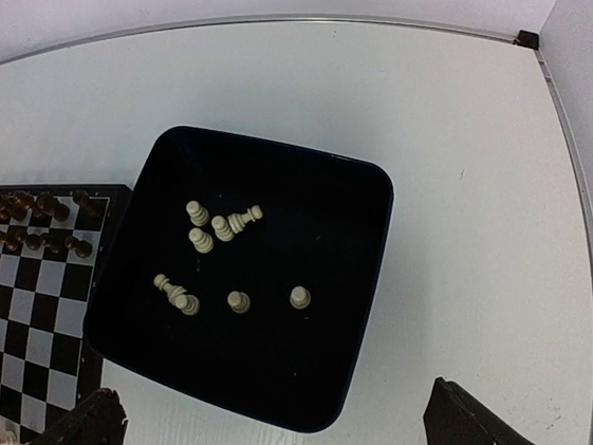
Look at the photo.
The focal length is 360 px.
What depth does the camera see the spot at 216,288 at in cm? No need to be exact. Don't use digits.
twenty-eight centimetres

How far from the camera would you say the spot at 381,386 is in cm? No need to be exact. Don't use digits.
twenty-five centimetres

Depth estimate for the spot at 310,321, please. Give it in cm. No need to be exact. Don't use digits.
twenty-seven centimetres

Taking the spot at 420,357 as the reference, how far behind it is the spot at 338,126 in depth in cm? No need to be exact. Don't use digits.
seven centimetres

